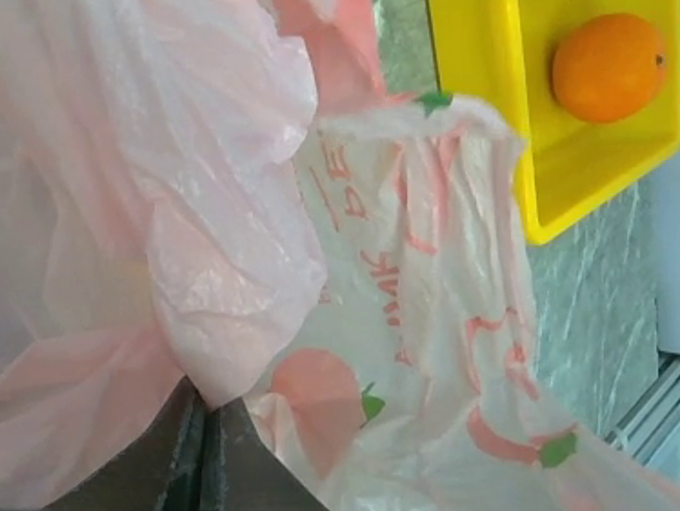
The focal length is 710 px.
How far from the camera would you say the surface at (430, 364) is in meters? Reply in plain English.
Looks like 0.248 m.
What depth would a depth sensor at the camera report for the surface at (235, 204) in meters? Reply in plain English.
About 0.141 m from the camera.
Tell me the distance between the camera and the surface at (668, 448). Give it in meters. Reply in plain English.
0.850 m, roughly.
